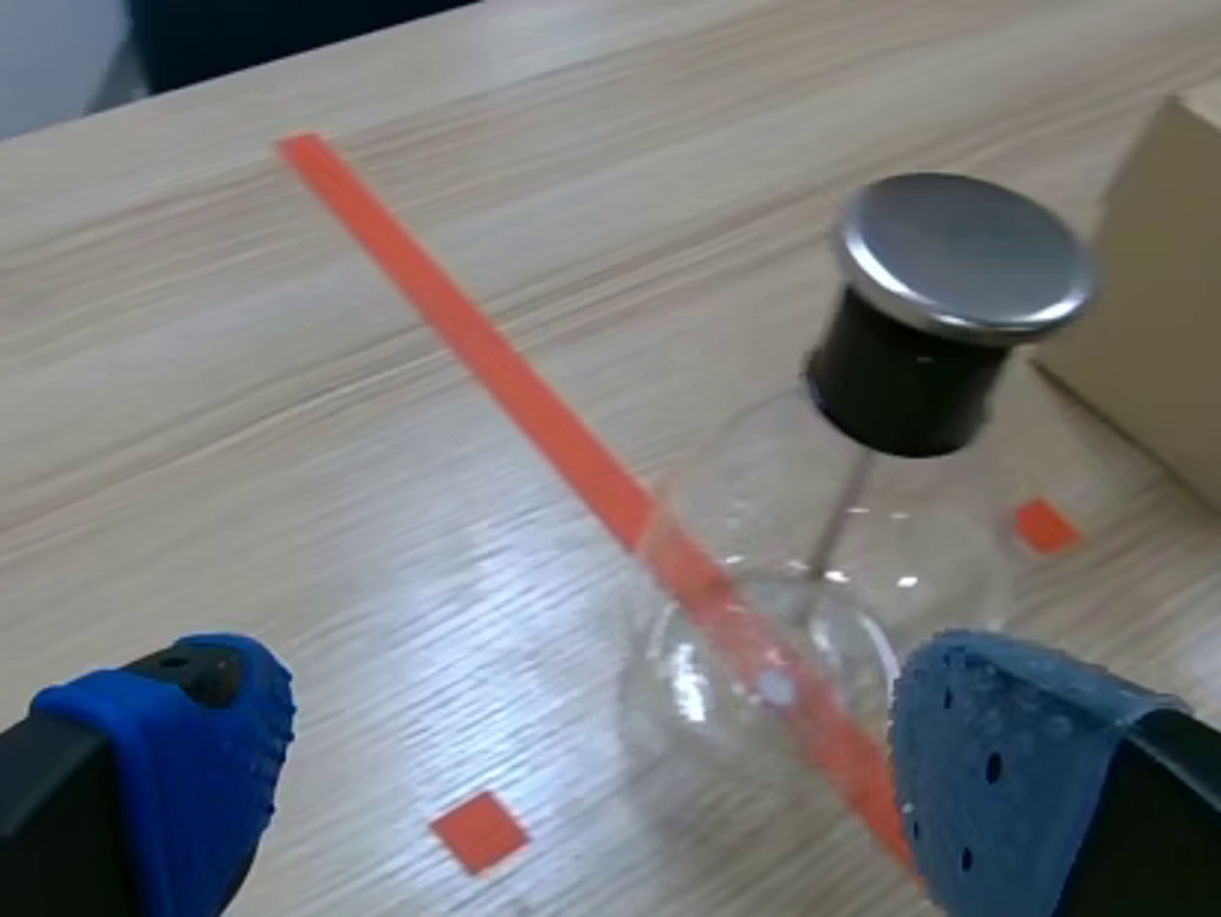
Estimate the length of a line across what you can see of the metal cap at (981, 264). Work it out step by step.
Real size ~ 4.9 cm
Opposite edges: (840, 224), (1092, 296)
Size in pixels = sqrt((1092 - 840)**2 + (296 - 224)**2) = 262 px
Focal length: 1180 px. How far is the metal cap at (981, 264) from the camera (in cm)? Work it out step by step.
Depth = focal length * real size / size in pixels = 1180 * 4.9 / 262 = 22.1 cm
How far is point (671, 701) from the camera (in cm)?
34.2
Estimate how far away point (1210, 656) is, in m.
0.355
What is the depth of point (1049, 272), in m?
0.221
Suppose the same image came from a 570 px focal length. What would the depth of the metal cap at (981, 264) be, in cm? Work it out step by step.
Depth = focal length * real size / size in pixels = 570 * 4.9 / 262 = 10.7 cm
